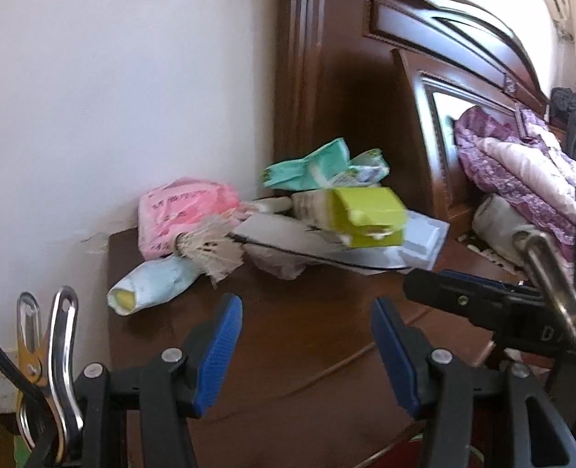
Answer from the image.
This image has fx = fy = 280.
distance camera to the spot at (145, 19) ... 10.1 inches.
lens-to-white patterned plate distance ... White patterned plate not found.
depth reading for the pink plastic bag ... 13.1 inches.
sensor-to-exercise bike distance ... Not found.
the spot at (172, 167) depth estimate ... 15.2 inches.
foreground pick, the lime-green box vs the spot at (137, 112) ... The lime-green box.
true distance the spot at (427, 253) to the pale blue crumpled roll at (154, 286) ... 11.5 inches.
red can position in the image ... Not in the image.
